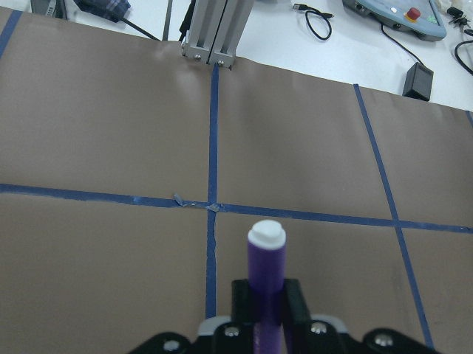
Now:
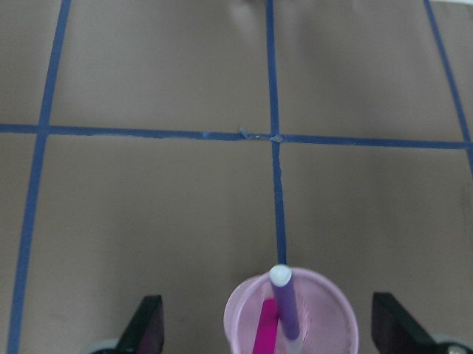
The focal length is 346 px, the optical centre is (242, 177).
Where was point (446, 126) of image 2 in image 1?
[376, 204]
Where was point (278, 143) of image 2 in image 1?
[215, 212]
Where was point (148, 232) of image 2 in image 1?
[55, 311]
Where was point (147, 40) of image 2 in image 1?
[83, 95]
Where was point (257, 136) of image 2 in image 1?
[193, 203]
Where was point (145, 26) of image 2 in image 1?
[83, 81]
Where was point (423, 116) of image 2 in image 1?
[356, 193]
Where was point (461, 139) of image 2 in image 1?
[390, 217]
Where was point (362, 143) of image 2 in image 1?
[299, 216]
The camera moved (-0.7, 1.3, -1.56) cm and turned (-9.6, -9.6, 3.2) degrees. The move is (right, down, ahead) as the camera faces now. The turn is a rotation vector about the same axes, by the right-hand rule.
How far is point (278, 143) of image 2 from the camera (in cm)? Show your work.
In image 1: (215, 212)
Lens distortion: small
With the camera's turn undone = (215, 212) rotated by (9.6, 9.6, -3.2) degrees = (274, 154)
Parallax in y = 154 - 143 = 11 px
Pixels from centre = 154 - 177 = -23 px
Depth = (focal length * move down - pixels from centre * move ahead) / parallax = (346 * 1.3 - (-23) * (-1.56)) / 11 = (449.8 - 35.88) / 11 = 413.92 / 11 = 37.6 cm
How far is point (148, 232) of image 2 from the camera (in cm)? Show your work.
In image 1: (55, 311)
Lens distortion: small
With the camera's turn undone = (55, 311) rotated by (9.6, 9.6, -3.2) degrees = (136, 249)
Parallax in y = 249 - 232 = 17 px
Pixels from centre = 249 - 177 = 72 px
Depth = (focal length * move down - pixels from centre * move ahead) / parallax = (346 * 1.3 - 72 * (-1.56)) / 17 = (449.8 - (-112.32)) / 17 = 562.12 / 17 = 33.1 cm
